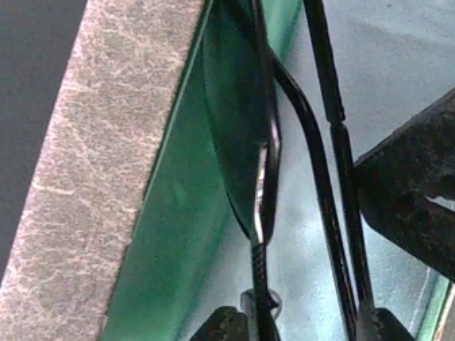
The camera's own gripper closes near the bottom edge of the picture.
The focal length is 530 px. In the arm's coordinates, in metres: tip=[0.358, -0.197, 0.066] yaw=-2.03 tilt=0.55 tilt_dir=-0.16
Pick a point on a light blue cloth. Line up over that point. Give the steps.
Light blue cloth: at (424, 7)
Where the gripper would land: (339, 286)
Error right in the image ≈ 0.024 m
Error up in the image ≈ 0.078 m
Image right, in the arm's axes = (cos(yaw), sin(yaw)) = (cos(-2.03), sin(-2.03)) = (-0.443, -0.896)
Image up, in the arm's axes = (-sin(yaw), cos(yaw)) = (0.896, -0.443)
Move = error right · image right + error up · image up = 0.024 · (-0.443, -0.896) + 0.078 · (0.896, -0.443) = (0.059, -0.056) m
Target = tip + move = (0.358, -0.197) + (0.059, -0.056) = (0.417, -0.253) m
Distance to move = √(0.059² + (-0.056)²) = 0.081 m
Lined up before moving (within 0.02 m)? 0.081 ≥ 0.02, so no
